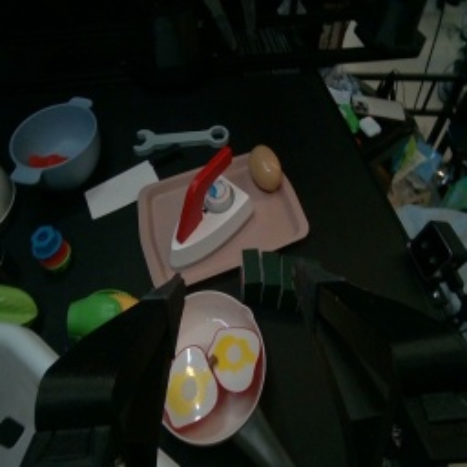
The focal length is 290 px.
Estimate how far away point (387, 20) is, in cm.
61.0
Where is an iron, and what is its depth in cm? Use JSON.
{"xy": [207, 203], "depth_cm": 37.4}
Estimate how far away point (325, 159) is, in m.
0.47
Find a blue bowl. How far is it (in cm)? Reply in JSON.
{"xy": [53, 141], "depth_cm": 45.0}
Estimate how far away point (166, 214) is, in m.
0.41
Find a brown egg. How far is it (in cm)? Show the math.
Pixel: (265, 170)
Edges: (250, 174), (279, 164)
Apparent size = √((279 − 250)² + (174 − 164)²) = 31 px
Physical size ≈ 4.4 cm
Distance = focal length × physical size ÷ apparent size = 290 × 4.4 ÷ 31 = 41.2 cm
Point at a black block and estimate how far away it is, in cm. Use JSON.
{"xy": [274, 280], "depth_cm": 31.3}
